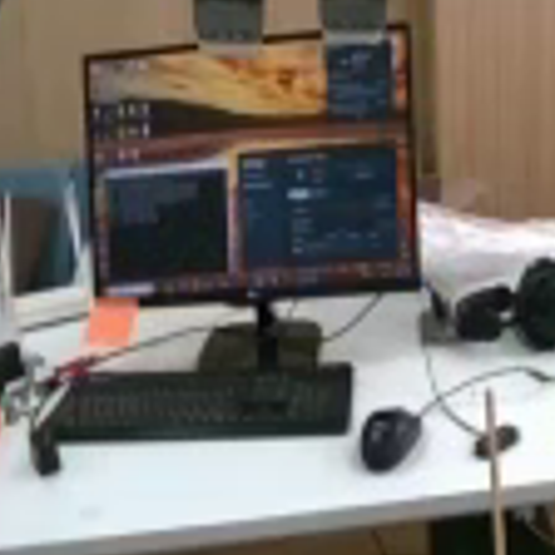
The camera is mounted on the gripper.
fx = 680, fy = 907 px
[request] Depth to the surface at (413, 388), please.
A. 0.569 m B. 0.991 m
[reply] B
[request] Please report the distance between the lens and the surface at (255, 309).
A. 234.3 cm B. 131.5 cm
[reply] B
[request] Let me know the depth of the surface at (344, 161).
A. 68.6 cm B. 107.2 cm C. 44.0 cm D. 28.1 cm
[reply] B
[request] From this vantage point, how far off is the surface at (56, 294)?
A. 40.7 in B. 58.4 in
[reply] B
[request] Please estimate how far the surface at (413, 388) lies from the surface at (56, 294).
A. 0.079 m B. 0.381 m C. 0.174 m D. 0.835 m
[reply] D
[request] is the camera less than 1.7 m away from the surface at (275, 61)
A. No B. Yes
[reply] B
